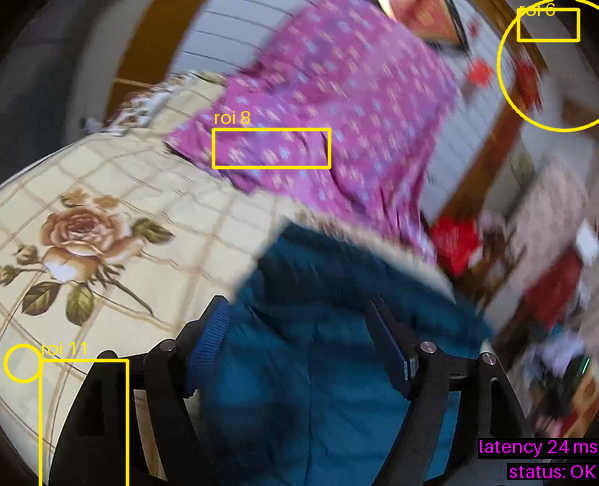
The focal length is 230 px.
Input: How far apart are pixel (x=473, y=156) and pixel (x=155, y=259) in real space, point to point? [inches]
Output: 66.6 inches
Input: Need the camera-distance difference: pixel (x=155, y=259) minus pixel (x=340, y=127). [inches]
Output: -23.8 inches
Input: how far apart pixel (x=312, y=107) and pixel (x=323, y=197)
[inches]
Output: 15.4 inches
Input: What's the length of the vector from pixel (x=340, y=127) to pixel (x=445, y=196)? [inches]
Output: 34.7 inches
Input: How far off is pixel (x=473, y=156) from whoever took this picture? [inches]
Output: 43.2 inches
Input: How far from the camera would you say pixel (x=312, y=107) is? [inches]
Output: 33.1 inches
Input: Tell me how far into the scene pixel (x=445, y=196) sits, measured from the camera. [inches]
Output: 49.2 inches
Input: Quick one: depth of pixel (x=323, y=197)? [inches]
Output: 36.0 inches
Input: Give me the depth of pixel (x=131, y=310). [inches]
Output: 8.1 inches
